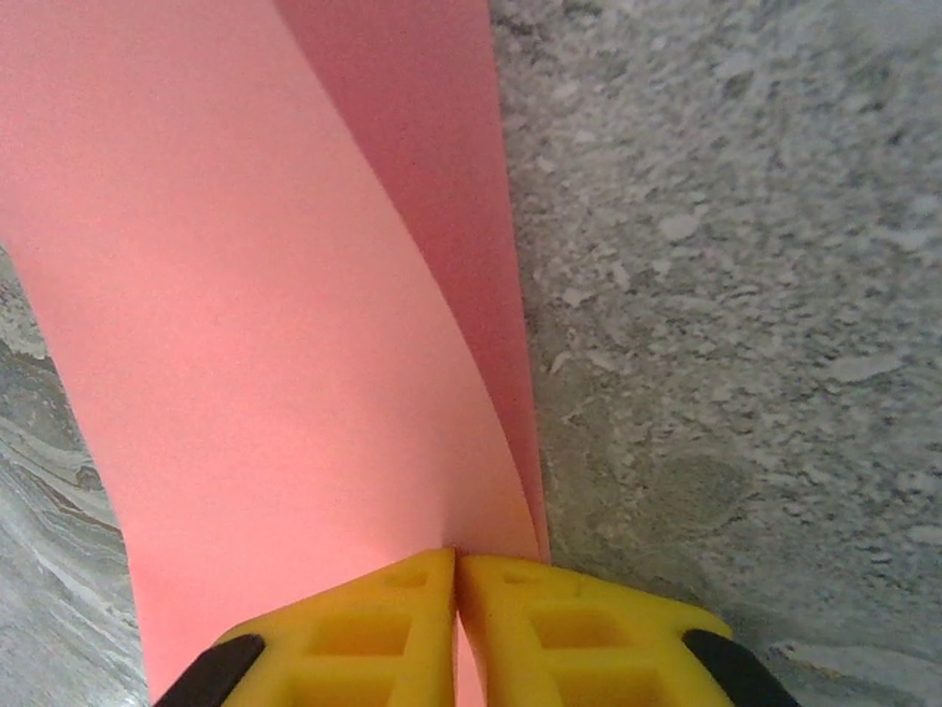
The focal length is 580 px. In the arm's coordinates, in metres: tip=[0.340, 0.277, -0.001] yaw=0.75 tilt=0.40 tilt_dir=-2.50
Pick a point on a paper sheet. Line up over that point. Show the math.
Paper sheet: at (267, 268)
Going straight down, the gripper lands at: (479, 571)
Error right in the image ≈ -0.030 m
Error up in the image ≈ 0.048 m
Image right, in the arm's axes = (cos(yaw), sin(yaw)) = (cos(0.75), sin(0.75)) = (0.732, 0.682)
Image up, in the arm's axes = (-sin(yaw), cos(yaw)) = (-0.682, 0.732)
Move = error right × image right + error up × image up = -0.030 × (0.732, 0.682) + 0.048 × (-0.682, 0.732) = (-0.055, 0.015) m
New position = tip + move = (0.340, 0.277) + (-0.055, 0.015) = (0.285, 0.292) m
Length of the move = √((-0.055)² + 0.015²) = 0.057 m
Already lined up (within 0.02 m)? 0.057 ≥ 0.02, so no
